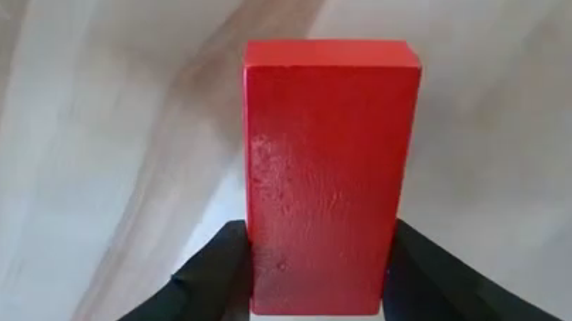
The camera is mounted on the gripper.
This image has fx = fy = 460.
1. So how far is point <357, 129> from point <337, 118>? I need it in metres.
0.004
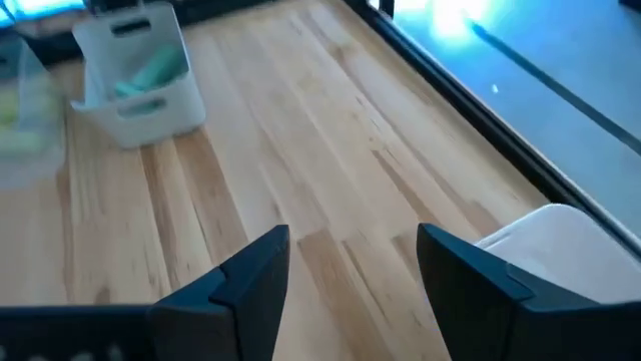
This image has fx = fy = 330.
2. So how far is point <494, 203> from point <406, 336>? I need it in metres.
0.181
